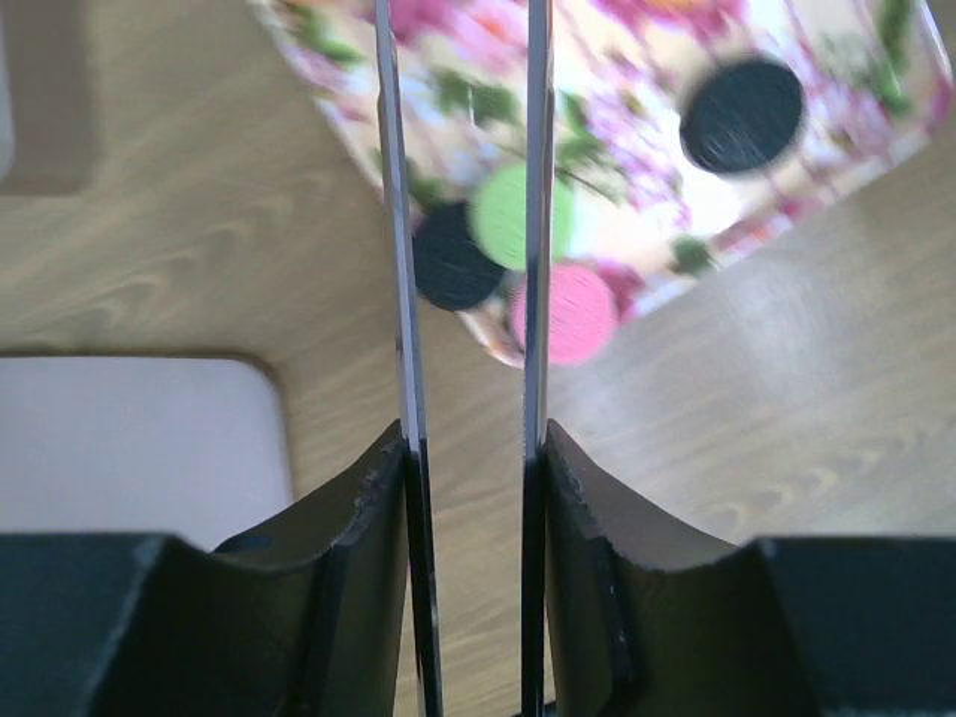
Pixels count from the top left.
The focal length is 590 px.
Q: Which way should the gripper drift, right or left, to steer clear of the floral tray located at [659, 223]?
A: Left
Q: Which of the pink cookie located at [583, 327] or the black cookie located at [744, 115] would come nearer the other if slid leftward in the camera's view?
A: The black cookie
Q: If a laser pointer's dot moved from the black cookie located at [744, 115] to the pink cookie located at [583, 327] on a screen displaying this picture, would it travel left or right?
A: Left
